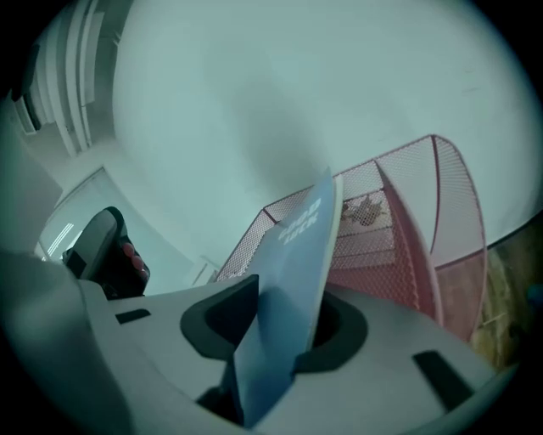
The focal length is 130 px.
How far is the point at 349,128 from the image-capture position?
0.944 ft

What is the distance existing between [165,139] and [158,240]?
3.390 feet

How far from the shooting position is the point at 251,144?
41.3 cm

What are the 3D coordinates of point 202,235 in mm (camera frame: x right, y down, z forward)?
(-543, 162, 901)

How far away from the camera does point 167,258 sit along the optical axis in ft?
3.471

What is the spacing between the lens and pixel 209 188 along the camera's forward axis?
593 mm

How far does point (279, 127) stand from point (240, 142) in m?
0.154

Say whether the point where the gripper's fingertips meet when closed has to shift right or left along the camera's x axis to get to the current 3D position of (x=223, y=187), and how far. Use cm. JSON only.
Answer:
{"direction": "left", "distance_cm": 22.5}

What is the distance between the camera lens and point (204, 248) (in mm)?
1009

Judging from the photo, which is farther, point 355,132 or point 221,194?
point 221,194

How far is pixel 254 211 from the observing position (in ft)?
1.973

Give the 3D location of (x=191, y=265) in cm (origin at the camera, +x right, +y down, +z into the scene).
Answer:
(-91.8, 57.2, 123.5)

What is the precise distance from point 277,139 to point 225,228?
58.7 centimetres

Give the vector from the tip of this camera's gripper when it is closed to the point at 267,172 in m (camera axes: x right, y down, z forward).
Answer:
(-0.013, -0.211, 0.361)

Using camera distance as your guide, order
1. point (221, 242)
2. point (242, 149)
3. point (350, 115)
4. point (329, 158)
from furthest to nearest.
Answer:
point (221, 242)
point (242, 149)
point (329, 158)
point (350, 115)

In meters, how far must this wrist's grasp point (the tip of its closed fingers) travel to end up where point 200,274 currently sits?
1.283

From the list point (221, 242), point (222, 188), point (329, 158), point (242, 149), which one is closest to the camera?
point (329, 158)

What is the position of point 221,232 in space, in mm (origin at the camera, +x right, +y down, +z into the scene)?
(-331, 115, 788)

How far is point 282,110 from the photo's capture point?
1.025 ft

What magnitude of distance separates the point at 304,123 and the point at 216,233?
0.794 m

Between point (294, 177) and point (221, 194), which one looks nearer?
point (294, 177)

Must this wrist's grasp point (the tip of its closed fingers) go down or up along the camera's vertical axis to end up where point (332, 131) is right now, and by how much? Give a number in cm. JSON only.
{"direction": "up", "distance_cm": 29.3}

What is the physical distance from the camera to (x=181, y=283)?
1.099 meters

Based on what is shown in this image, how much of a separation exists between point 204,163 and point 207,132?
0.470 ft

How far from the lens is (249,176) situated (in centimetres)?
49.9

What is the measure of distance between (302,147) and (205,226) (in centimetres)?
77.5

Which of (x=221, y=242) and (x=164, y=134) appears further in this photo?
(x=221, y=242)
